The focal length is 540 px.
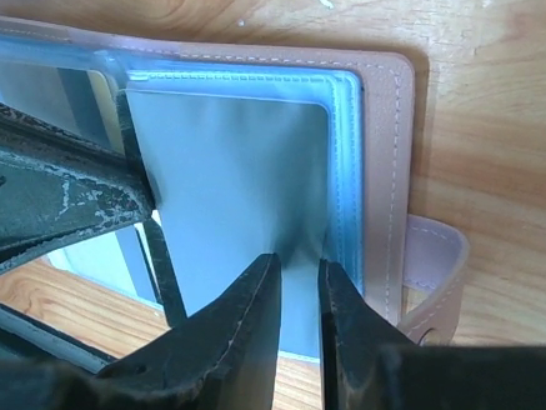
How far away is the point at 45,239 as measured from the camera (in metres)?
0.147

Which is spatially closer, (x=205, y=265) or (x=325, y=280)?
(x=325, y=280)

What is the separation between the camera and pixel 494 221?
0.404 ft

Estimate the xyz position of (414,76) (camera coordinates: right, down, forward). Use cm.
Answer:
(3.2, -2.9, 11.8)

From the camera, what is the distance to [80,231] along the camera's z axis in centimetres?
14.8

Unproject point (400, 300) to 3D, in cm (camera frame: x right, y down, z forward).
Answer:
(3.5, 2.6, 14.3)

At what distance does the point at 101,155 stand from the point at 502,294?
0.366ft

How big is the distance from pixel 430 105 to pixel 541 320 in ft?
0.198

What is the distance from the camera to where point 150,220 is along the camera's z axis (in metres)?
0.169

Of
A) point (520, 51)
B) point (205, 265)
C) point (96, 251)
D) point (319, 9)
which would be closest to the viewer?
point (520, 51)

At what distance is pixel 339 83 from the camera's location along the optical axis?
12.1 centimetres

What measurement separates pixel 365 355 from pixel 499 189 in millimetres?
61

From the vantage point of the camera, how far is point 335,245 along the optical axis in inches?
5.59

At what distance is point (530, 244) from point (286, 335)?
80 millimetres

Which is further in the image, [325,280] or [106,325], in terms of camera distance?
[106,325]

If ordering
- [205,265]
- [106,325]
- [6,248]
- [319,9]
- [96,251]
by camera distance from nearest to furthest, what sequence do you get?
[319,9] → [6,248] → [205,265] → [96,251] → [106,325]

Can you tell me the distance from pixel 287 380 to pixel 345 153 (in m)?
0.097

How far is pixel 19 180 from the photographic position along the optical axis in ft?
0.450

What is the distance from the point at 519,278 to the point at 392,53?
0.203ft

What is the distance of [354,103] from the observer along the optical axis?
122mm

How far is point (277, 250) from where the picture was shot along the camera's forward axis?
15.2cm

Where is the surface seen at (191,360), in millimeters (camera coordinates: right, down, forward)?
(-12, 23, 81)
